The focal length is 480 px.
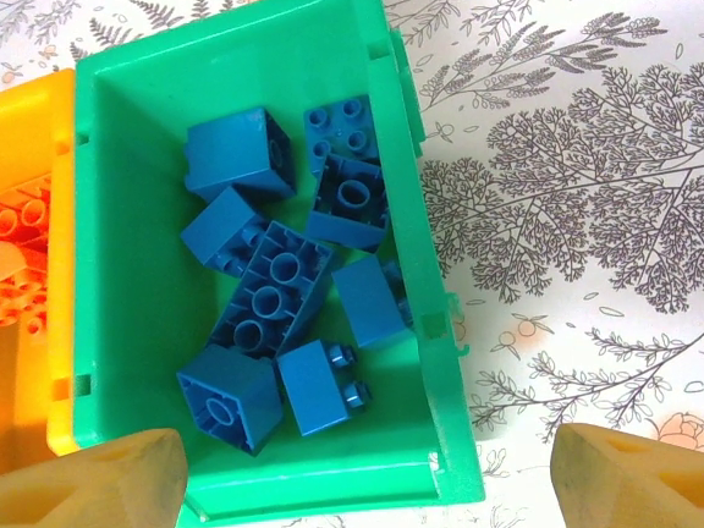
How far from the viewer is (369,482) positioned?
0.527ft

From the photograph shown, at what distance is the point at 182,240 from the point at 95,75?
7.0 centimetres

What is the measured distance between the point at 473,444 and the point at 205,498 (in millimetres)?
99

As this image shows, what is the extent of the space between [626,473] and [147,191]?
0.185 meters

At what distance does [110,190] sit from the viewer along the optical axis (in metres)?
0.174

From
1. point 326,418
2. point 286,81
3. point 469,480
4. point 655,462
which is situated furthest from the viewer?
point 286,81

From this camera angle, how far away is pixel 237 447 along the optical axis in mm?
181

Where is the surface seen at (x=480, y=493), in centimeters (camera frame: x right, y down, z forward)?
(4.2, 7.5, 15.4)

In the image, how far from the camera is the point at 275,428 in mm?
186

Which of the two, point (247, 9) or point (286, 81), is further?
point (286, 81)

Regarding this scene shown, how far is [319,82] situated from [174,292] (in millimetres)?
106

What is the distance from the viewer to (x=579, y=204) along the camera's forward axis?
0.199 metres

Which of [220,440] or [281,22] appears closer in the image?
[281,22]

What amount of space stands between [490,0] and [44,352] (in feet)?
0.949

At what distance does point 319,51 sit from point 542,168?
0.106 metres

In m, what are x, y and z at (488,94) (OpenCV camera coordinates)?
(0.063, -0.079, 0.220)

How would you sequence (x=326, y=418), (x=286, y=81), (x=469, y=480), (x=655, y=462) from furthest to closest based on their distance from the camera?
(x=286, y=81), (x=326, y=418), (x=469, y=480), (x=655, y=462)

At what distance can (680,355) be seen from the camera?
0.581 ft

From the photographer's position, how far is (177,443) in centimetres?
9.2

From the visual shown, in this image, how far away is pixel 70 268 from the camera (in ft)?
0.542

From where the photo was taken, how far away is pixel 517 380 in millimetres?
191

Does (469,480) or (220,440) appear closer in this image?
(469,480)

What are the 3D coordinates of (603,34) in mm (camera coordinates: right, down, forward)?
(114, -104, 212)
